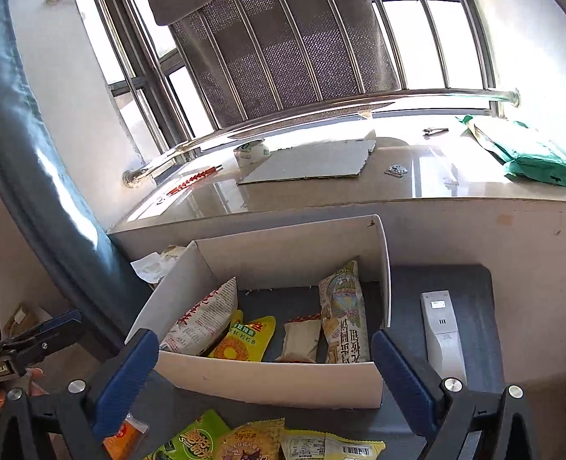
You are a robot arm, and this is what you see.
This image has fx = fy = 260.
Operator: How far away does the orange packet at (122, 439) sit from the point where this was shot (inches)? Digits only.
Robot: 8.7
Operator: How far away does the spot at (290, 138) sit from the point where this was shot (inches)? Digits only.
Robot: 30.5
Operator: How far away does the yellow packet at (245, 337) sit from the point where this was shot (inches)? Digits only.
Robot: 13.0
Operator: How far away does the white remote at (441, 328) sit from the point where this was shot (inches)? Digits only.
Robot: 10.1
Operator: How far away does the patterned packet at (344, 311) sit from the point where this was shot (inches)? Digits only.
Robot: 11.4
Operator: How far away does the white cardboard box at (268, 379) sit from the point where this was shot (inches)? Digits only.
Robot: 8.1
